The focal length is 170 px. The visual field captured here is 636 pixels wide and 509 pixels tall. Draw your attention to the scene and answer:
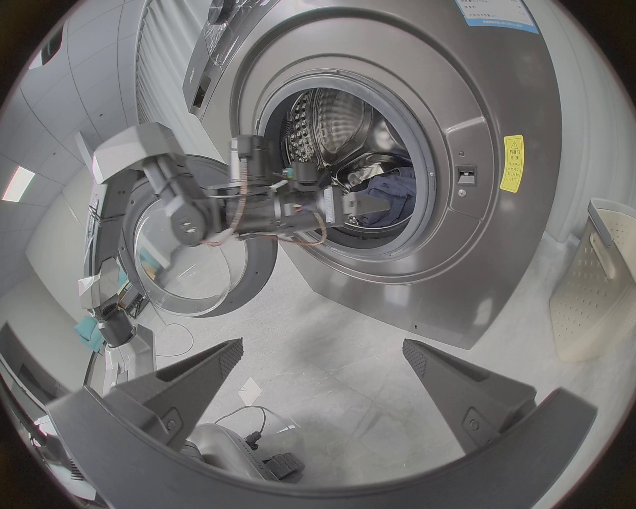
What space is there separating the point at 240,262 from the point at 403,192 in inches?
17.13

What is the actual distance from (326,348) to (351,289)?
0.793ft

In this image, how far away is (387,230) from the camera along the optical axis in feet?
1.101

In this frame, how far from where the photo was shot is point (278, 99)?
180mm

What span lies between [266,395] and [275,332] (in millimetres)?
255

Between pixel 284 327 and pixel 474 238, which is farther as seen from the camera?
pixel 284 327

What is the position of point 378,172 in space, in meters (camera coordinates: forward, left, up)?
(0.487, -0.185, 0.249)

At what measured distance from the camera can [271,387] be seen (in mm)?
500

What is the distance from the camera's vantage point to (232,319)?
2.787ft

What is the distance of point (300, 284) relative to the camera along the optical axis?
0.836 meters

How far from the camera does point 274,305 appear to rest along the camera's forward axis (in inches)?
31.78

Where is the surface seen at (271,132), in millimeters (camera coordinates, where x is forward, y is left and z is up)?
(260, 82, 213)

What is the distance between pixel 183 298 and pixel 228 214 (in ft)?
1.272

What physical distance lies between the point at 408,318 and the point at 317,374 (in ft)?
1.100

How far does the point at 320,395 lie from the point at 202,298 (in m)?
0.460

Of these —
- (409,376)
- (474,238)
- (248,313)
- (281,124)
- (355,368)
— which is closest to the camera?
(474,238)

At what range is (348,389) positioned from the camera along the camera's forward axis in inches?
16.33

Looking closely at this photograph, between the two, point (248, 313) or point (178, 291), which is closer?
point (178, 291)

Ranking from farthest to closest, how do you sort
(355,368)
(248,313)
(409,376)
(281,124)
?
(248,313) → (355,368) → (409,376) → (281,124)

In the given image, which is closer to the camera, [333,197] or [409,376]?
[333,197]

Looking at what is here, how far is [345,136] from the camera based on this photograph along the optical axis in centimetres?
45.8

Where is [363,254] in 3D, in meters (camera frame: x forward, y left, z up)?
(0.335, -0.089, -0.003)

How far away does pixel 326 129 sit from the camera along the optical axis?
47.8cm
